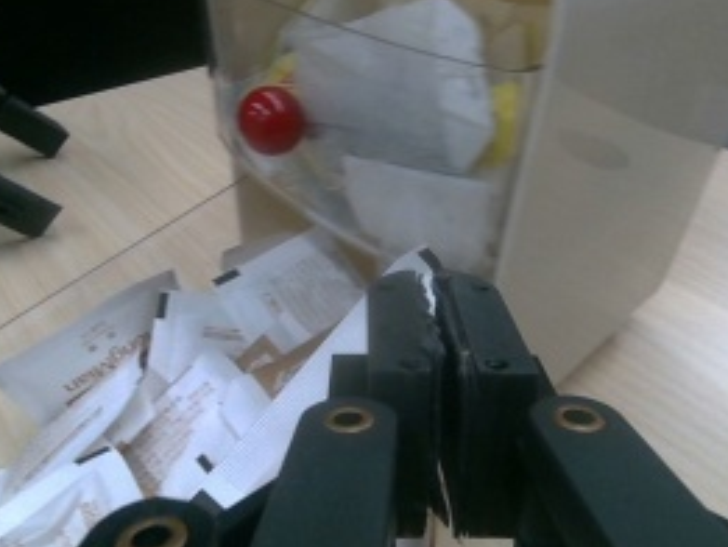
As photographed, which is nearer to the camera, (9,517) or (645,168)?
(9,517)

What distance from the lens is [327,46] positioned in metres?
0.14

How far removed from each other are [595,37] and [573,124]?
0.063 ft

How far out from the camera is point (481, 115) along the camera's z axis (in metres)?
0.13

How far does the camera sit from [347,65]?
142 millimetres

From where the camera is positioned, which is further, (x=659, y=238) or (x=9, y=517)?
(x=659, y=238)

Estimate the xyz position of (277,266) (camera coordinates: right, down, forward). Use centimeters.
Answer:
(-3.2, -0.3, 22.7)

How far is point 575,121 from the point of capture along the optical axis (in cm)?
13.5

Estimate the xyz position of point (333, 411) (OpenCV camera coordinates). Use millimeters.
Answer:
(-4, 16, 72)

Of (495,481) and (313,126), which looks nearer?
(495,481)

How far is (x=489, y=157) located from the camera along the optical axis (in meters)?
0.13

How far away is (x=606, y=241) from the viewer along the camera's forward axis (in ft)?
0.64

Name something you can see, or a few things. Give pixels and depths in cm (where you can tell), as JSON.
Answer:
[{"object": "red knob", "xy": [274, 118], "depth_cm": 15.1}, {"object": "white paper sachet", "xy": [285, 417]}]

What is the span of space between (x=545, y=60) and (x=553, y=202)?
0.04 meters

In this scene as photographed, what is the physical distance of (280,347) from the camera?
0.20 meters

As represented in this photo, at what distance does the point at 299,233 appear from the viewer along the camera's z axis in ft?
0.79

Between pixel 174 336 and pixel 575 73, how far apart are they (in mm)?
155

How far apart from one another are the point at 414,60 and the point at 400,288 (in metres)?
0.06
